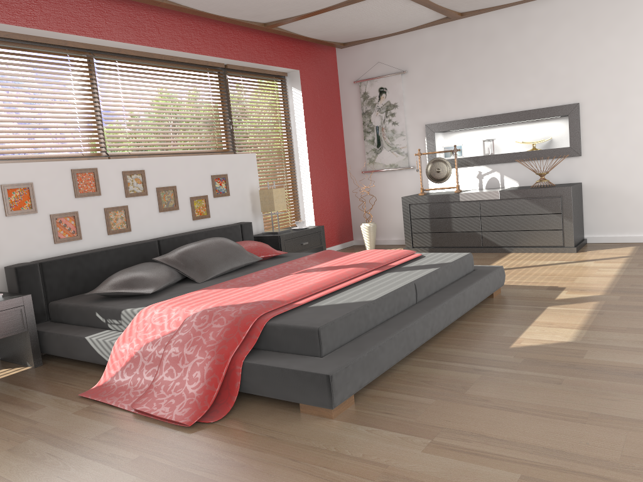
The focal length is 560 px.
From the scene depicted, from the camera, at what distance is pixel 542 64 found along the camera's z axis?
5.51 metres

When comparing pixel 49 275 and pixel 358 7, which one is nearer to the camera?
pixel 49 275

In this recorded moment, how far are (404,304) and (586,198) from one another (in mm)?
3412

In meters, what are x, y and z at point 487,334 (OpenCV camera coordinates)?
(0.89, 0.50, 2.99)

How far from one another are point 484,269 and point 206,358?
2139mm

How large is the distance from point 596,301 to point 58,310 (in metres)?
3.31

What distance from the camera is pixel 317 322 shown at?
7.85ft

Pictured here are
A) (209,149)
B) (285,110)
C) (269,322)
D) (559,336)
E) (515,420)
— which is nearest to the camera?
(515,420)

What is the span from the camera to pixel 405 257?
3745 millimetres

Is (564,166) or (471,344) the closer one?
(471,344)

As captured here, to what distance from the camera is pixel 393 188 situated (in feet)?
21.8

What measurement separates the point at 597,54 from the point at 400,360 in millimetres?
4071

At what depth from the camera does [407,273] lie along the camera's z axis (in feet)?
10.7

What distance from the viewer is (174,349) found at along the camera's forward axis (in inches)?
99.9

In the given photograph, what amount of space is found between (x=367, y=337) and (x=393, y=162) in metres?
4.32

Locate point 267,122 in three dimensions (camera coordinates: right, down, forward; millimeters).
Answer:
(-585, -1276, 6002)

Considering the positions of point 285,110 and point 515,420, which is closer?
point 515,420

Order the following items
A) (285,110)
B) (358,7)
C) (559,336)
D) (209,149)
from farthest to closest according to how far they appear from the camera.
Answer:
1. (285,110)
2. (209,149)
3. (358,7)
4. (559,336)

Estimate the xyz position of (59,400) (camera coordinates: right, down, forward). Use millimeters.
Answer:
(-1243, 757, 2639)

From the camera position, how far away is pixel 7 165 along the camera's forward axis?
11.5 feet

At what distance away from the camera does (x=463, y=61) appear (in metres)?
5.94

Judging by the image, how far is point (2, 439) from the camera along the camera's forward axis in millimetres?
2264

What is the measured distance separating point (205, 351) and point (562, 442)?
1443mm
